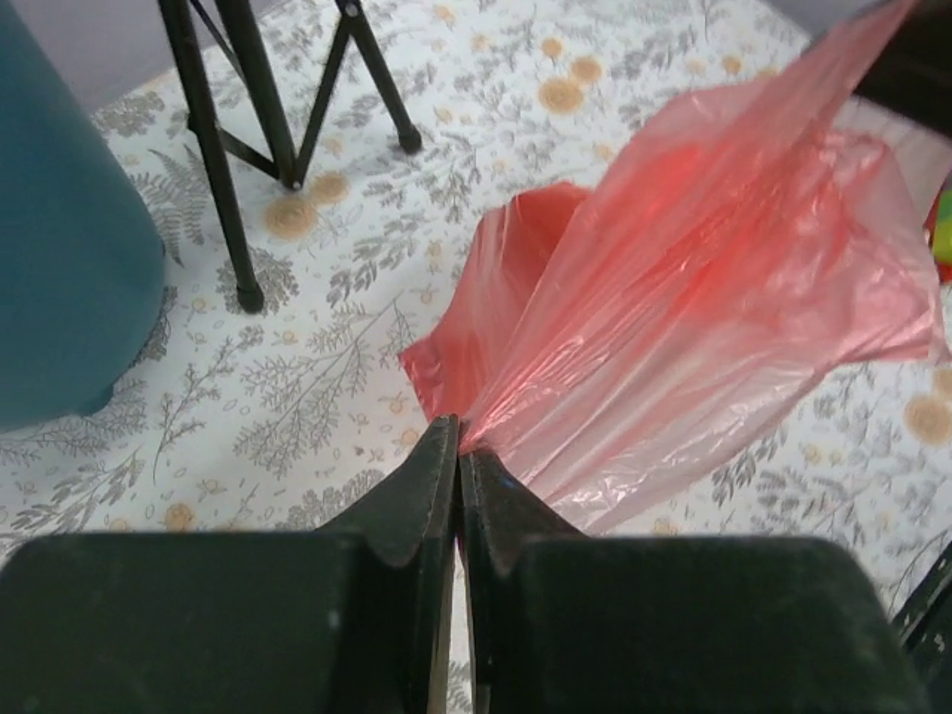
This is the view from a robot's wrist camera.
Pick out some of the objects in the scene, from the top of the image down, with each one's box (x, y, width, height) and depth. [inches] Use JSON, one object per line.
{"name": "black metal tripod", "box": [159, 0, 262, 312], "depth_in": 12.8}
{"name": "teal plastic bin", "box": [0, 0, 164, 430], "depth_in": 11.9}

